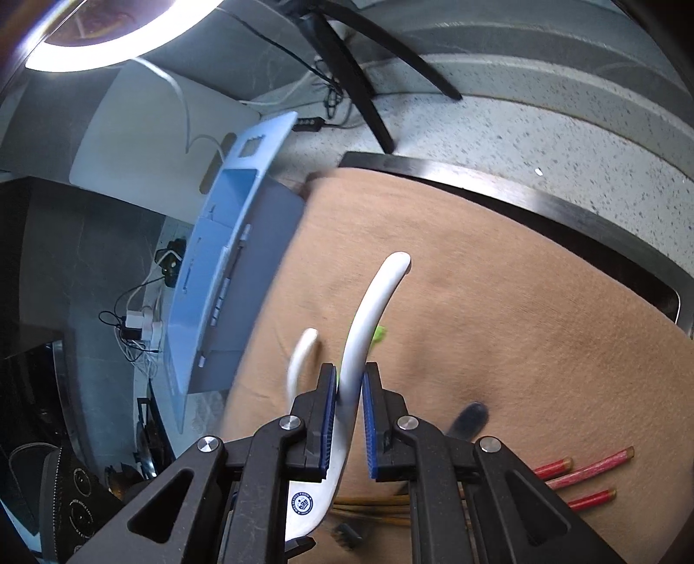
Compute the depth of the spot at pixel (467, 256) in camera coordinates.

~14.2 centimetres.

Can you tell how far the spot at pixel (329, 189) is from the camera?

~21.8 centimetres.

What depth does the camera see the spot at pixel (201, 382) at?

~26.0 centimetres.

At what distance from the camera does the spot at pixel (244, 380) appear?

~25.7 centimetres.

